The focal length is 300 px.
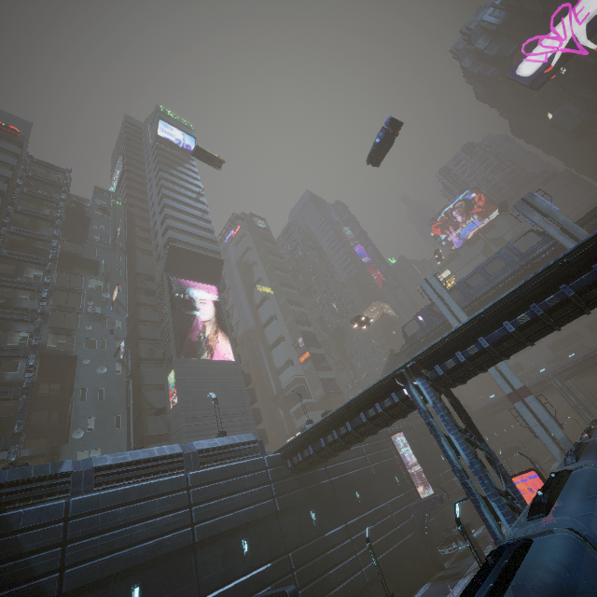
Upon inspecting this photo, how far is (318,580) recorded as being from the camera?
1941 cm

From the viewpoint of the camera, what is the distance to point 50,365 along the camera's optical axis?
31.0m

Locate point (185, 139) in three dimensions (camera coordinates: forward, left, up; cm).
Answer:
(7012, 2663, 3736)

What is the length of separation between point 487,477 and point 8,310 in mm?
39680

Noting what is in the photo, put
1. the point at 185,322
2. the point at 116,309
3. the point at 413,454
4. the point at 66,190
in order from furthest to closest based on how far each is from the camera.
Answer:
the point at 185,322
the point at 66,190
the point at 116,309
the point at 413,454

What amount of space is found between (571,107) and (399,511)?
92.1 metres

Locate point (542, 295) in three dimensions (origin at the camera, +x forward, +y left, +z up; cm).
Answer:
(1361, -1112, 15)

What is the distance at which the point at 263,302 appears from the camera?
2891 inches

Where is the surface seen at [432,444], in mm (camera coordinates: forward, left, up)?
(38438, -17237, -18798)

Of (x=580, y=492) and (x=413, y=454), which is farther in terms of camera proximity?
(x=413, y=454)

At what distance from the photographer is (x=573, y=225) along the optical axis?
3131 cm

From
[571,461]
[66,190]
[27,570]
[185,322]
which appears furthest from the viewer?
[185,322]

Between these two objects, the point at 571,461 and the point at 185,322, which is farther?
the point at 185,322

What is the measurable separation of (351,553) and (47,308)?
123 feet

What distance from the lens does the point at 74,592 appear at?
13109 mm

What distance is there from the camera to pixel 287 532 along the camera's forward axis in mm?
20391

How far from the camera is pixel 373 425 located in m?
18.9

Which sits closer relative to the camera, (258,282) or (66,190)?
(66,190)

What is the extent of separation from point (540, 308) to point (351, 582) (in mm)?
21708

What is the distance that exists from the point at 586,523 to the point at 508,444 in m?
56.9

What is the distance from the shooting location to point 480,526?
33.8 m

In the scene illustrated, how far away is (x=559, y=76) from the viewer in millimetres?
65812

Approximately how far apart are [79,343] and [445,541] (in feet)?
134
